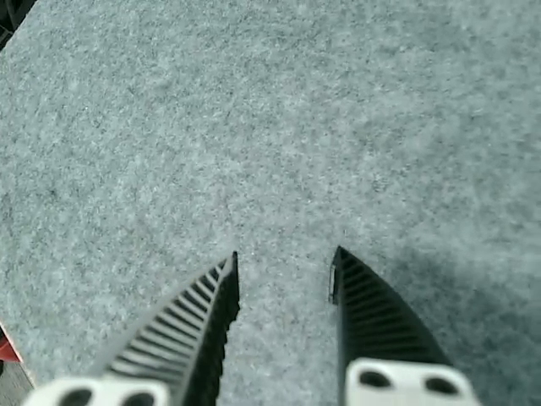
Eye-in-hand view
Which has the larger depth value, the surface at 187,48 or the surface at 75,52?
=> the surface at 75,52
Tell me whether the surface at 174,71 is closer to the camera than the surface at 289,68. True or false?
=> false
Guess how far the surface at 381,265 is from the lens. No need to be exact. Say it as you would aloud.
=> fifteen centimetres
camera to the surface at 170,330 distance pls
No need to be exact. Say it as you would aloud.
=> nine centimetres
please estimate depth for the surface at 44,285
No need to be exact. Say it as you would aloud.
=> twenty-two centimetres
Now find how far the surface at 381,265 is from the surface at 170,330. No need to be exact. Say it as you would aloud.
=> nine centimetres
